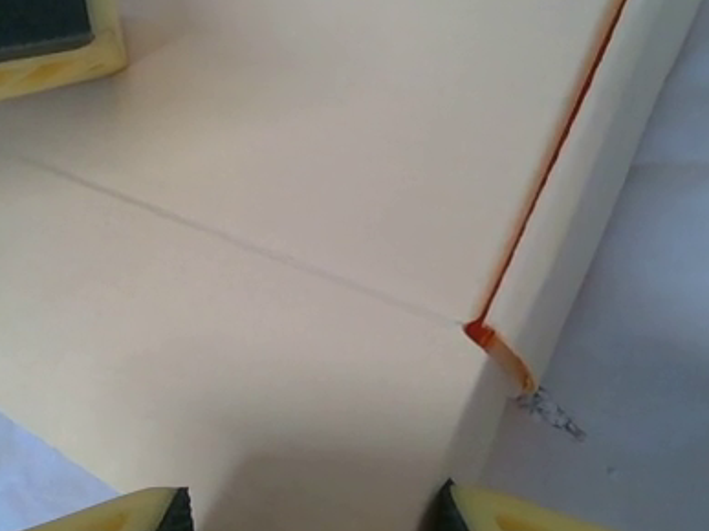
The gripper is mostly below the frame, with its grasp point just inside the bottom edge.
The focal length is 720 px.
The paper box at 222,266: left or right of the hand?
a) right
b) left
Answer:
b) left
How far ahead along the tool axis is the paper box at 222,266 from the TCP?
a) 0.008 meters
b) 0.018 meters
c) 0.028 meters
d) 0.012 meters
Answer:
c) 0.028 meters
